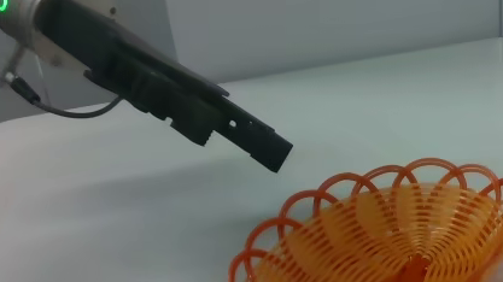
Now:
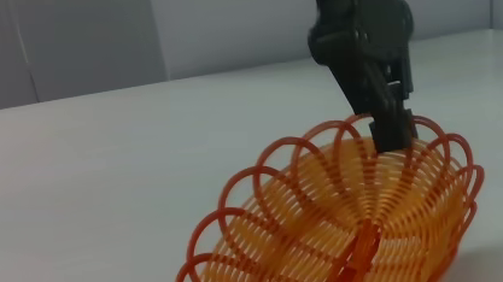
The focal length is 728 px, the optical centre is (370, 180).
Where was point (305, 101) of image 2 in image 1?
[323, 108]
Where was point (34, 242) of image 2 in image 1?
[70, 241]
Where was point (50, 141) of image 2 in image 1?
[76, 146]
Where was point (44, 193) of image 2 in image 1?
[75, 195]
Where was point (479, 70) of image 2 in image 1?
[492, 77]
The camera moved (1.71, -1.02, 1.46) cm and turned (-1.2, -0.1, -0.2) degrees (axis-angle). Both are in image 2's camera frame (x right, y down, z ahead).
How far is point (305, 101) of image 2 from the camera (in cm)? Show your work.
Match in image 1: (323, 108)
Lens distortion: small
With the camera's turn undone = (323, 108) rotated by (1.2, 0.1, 0.2) degrees = (324, 92)
Shift in x = 324 - 305 = 19 px
Pixels from centre = 324 - 370 = -46 px
Depth = (focal length · move right - pixels from centre · move ahead) / shift = (728 · 1.71 - (-46) · 1.46) / 19 = (1244.88 - (-67.16)) / 19 = 1312.04 / 19 = 69.1 cm
